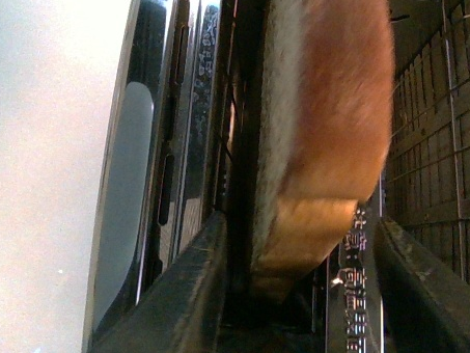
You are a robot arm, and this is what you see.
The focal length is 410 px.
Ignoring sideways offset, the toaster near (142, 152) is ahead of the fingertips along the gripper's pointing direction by 1.1 inches.
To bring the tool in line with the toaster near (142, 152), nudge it left.
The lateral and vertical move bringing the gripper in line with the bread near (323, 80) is 0.1 inches to the right and 1.7 inches up.
